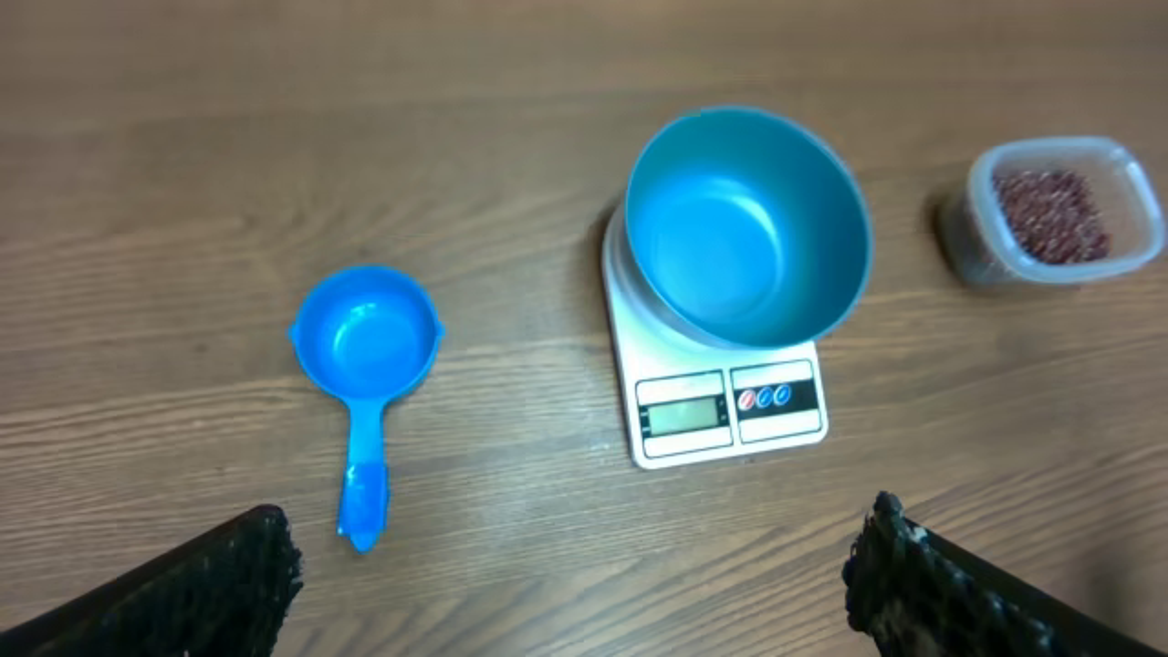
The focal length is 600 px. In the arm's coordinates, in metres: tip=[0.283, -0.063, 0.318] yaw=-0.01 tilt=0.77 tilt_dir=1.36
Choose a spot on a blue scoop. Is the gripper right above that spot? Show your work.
Blue scoop: at (367, 329)
Where the gripper would land: (492, 515)
Gap right in the image ~ -0.093 m
Gap up in the image ~ 0.124 m
Image right, in the arm's axes = (cos(yaw), sin(yaw)) = (cos(-0.01), sin(-0.01)) = (1.000, -0.010)
Image up, in the arm's axes = (-sin(yaw), cos(yaw)) = (0.010, 1.000)
Move = gap right * image right + gap up * image up = -0.093 * (1.000, -0.010) + 0.124 * (0.010, 1.000) = (-0.092, 0.125) m
Target = tip + move = (0.283, -0.063) + (-0.092, 0.125) = (0.191, 0.062) m
Length of the move = sqrt((-0.092)**2 + 0.125**2) = 0.155 m
Lined up (within 0.02 m)? 0.155 >= 0.02, so no
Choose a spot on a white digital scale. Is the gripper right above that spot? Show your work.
White digital scale: at (723, 402)
Where the gripper would land: (492, 515)
Gap right in the image ~ 0.162 m
Gap up in the image ~ 0.081 m
Image right, in the arm's axes = (cos(yaw), sin(yaw)) = (cos(-0.01), sin(-0.01)) = (1.000, -0.010)
Image up, in the arm's axes = (-sin(yaw), cos(yaw)) = (0.010, 1.000)
Move = gap right * image right + gap up * image up = 0.162 * (1.000, -0.010) + 0.081 * (0.010, 1.000) = (0.163, 0.079) m
Target = tip + move = (0.283, -0.063) + (0.163, 0.079) = (0.446, 0.016) m
Length of the move = sqrt(0.163**2 + 0.079**2) = 0.181 m
Lined up (within 0.02 m)? 0.181 >= 0.02, so no
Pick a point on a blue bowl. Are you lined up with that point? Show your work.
Blue bowl: at (749, 229)
Where the gripper would land: (492, 515)
Gap right in the image ~ 0.181 m
Gap up in the image ~ 0.212 m
Image right, in the arm's axes = (cos(yaw), sin(yaw)) = (cos(-0.01), sin(-0.01)) = (1.000, -0.010)
Image up, in the arm's axes = (-sin(yaw), cos(yaw)) = (0.010, 1.000)
Move = gap right * image right + gap up * image up = 0.181 * (1.000, -0.010) + 0.212 * (0.010, 1.000) = (0.183, 0.210) m
Target = tip + move = (0.283, -0.063) + (0.183, 0.210) = (0.466, 0.147) m
Length of the move = sqrt(0.183**2 + 0.210**2) = 0.279 m
Lined up (within 0.02 m)? 0.279 >= 0.02, so no
